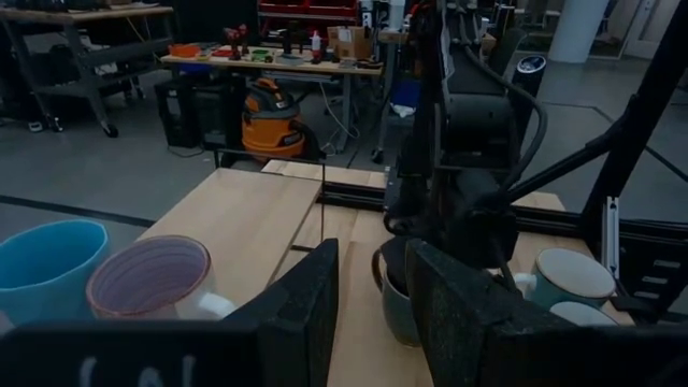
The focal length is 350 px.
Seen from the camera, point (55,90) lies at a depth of 10 feet.
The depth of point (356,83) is 11 feet.
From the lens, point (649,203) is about 8 feet away.
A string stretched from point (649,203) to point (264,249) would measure 10 feet.
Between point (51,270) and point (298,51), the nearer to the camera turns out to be point (51,270).
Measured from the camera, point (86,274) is 1 foot away.
